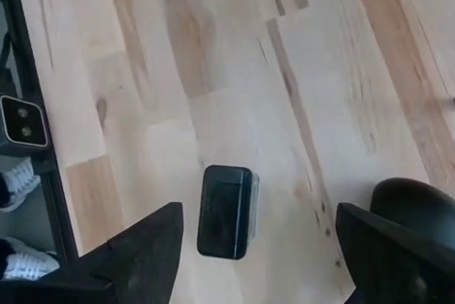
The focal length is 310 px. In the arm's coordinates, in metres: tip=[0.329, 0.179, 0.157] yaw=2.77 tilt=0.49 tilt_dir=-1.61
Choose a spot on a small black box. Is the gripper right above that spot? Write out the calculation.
Small black box: at (228, 211)
Where the gripper would land: (276, 202)
Error right in the picture ≈ -0.027 m
Error up in the picture ≈ -0.004 m
Picture right, in the arm's axes = (cos(yaw), sin(yaw)) = (cos(2.77), sin(2.77)) = (-0.932, 0.363)
Picture up, in the arm's axes = (-sin(yaw), cos(yaw)) = (-0.363, -0.932)
Move = error right · picture right + error up · picture up = -0.027 · (-0.932, 0.363) + (-0.004) · (-0.363, -0.932) = (0.027, -0.006) m
Target = tip + move = (0.329, 0.179) + (0.027, -0.006) = (0.356, 0.173) m
Length of the move = √(0.027² + (-0.006)²) = 0.028 m
Lined up (within 0.02 m)? 0.028 ≥ 0.02, so no
